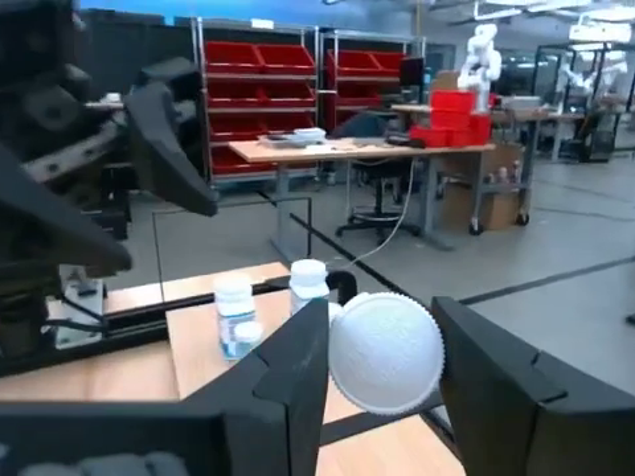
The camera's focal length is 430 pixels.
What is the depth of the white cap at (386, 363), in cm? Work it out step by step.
True size ≈ 2.6 cm
Edges: (386, 294), (386, 414)
Size in pixels = 414 − 294 = 120 px
Depth = focal length × true size ÷ size in pixels = 430 × 2.6 ÷ 120 = 9.3 cm
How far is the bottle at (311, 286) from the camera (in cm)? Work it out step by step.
True size ≈ 4.2 cm
Edges: (290, 287), (327, 286)
Size in pixels = √((327 − 290)² + (287 − 286)²) = 37 px
Depth = focal length × true size ÷ size in pixels = 430 × 4.2 ÷ 37 = 48.8 cm
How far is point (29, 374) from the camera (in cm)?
49.5
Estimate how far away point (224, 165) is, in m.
4.155
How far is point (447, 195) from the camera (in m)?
3.820
